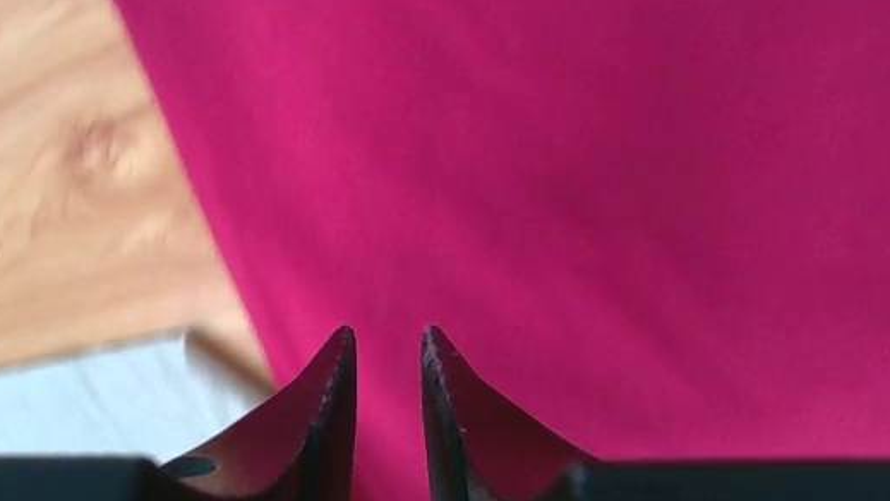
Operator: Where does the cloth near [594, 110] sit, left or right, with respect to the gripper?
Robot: Going by the photo, right.
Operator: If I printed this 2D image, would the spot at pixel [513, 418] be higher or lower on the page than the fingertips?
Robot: In the 2D image, the spot at pixel [513, 418] appears lower than the fingertips.
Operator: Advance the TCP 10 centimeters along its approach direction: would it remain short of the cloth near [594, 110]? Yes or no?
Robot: no
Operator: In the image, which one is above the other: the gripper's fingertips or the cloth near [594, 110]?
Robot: In the image, the cloth near [594, 110] is above the gripper's fingertips.
